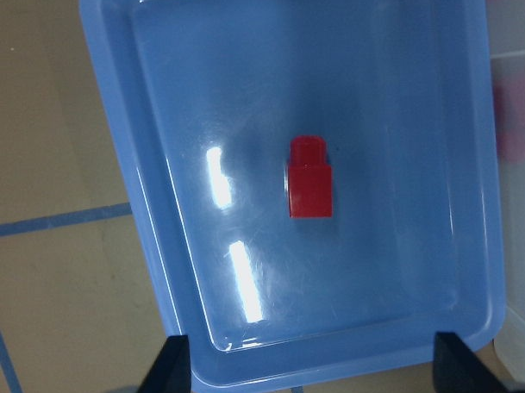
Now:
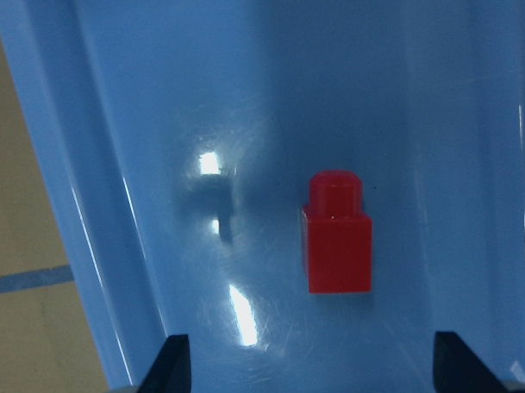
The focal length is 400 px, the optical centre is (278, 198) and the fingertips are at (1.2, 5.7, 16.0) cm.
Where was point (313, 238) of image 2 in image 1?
[292, 179]
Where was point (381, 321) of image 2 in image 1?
[345, 246]
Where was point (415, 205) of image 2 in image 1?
[366, 161]
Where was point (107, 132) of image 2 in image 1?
[151, 109]
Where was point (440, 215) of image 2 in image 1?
[383, 169]
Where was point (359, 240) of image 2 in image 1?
[322, 180]
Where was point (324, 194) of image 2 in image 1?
[300, 150]
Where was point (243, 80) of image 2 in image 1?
[246, 73]
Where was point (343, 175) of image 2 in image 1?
[313, 138]
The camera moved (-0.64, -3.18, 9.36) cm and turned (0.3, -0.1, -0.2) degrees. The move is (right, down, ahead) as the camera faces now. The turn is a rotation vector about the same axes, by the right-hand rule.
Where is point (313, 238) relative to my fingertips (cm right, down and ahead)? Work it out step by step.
Same point in image 1: (292, 179)
Lens distortion: small
Corrected for the turn = (292, 179) rotated by (-0.3, 0.1, 0.2) degrees = (293, 181)
Parallax in y = 181 - 238 = -57 px
Pixels from centre = 181 - 198 = -17 px
Depth = (focal length * move down - pixels from centre * move ahead) / parallax = (400 * (-3.18) - (-17) * 9.36) / (-57) = (-1272 - (-159.12)) / (-57) = -1112.88 / (-57) = 19.5 cm
Right of the camera = (x - centre x) * depth / focal length = (313 - 278) * 19.5 / 400 = 1.7 cm
Down from the camera = (y - centre y) * depth / focal length = (238 - 198) * 19.5 / 400 = 1.9 cm
From the fingertips = (right, down, depth) - fingertips = (1.7, 1.9, 19.5) - (1.2, 5.7, 16.0) = (0.5, -3.8, 3.5) cm
Would closing now pinch that exact spot? no
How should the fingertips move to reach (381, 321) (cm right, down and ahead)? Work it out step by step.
Same point in image 1: (345, 246)
Lens distortion: small
Corrected for the turn = (345, 246) rotated by (-0.3, 0.1, 0.2) degrees = (346, 248)
Parallax in y = 248 - 321 = -73 px
Pixels from centre = 248 - 198 = 50 px
Depth = (focal length * move down - pixels from centre * move ahead) / parallax = (400 * (-3.18) - 50 * 9.36) / (-73) = (-1272 - 468) / (-73) = -1740 / (-73) = 23.8 cm
Right of the camera = (x - centre x) * depth / focal length = (381 - 278) * 23.8 / 400 = 6.1 cm
Down from the camera = (y - centre y) * depth / focal length = (321 - 198) * 23.8 / 400 = 7.3 cm
From the fingertips = (right, down, depth) - fingertips = (6.1, 7.3, 23.8) - (1.2, 5.7, 16.0) = (4.9, 1.6, 7.8) cm
Would closing now pinch that exact spot? no
